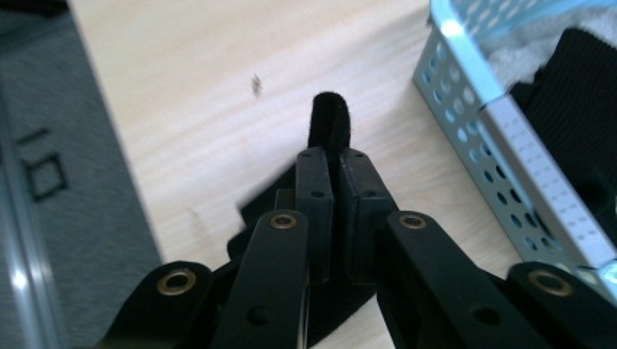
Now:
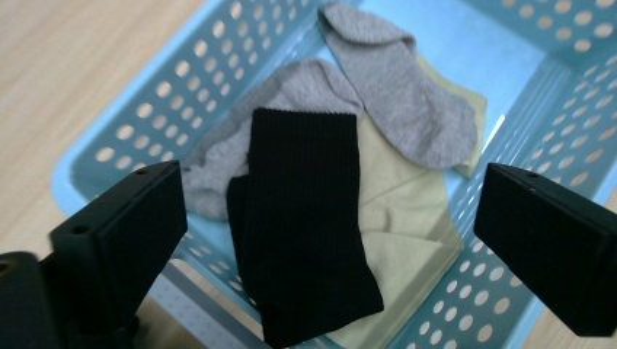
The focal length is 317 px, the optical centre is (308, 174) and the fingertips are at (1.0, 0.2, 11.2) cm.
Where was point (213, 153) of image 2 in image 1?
[501, 54]
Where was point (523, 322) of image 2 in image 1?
out of view
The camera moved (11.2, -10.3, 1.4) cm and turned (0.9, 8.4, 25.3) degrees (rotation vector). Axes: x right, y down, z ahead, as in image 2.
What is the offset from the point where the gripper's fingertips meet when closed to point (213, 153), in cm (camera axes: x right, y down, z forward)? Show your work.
Same point in image 1: (501, 54)
Lens distortion: small
With the camera's turn undone = (501, 54) rotated by (-0.9, -8.4, -25.3) degrees = (380, 10)
Shift in x = 380 − 213 = 167 px
Pixels from centre = 380 − 308 = 72 px
Depth = (focal length × move right − pixels from centre × move ahead) / shift = (317 × 11.2 − 72 × 1.4) / 167 = (3550.4 − 100.8) / 167 = 3449.6 / 167 = 20.7 cm
Right of the camera = (x − centre x) × depth / focal length = (213 − 308) × 20.7 / 317 = -6.2 cm
Down from the camera = (y − centre y) × depth / focal length = (153 − 174) × 20.7 / 317 = -1.4 cm
From the fingertips = (right, down, depth) − fingertips = (-6.2, -1.4, 20.7) − (1.0, 0.2, 11.2) = (-7.2, -1.6, 9.5) cm
If I closed now, would that point be between the fingertips? no
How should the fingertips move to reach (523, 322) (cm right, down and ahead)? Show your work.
Same point in image 1: out of view, so can't triangulate
Depth ≈ 13.1 cm
Right of the camera = (x − centre x) × depth / focal length = (523 − 308) × 13.1 / 317 = 8.9 cm
Down from the camera = (y − centre y) × depth / focal length = (322 − 174) × 13.1 / 317 = 6.1 cm
From the fingertips = (right, down, depth) − fingertips = (8.9, 6.1, 13.1) − (1.0, 0.2, 11.2) = (7.9, 5.9, 1.9) cm
If I closed now, would that point be between the fingertips? no
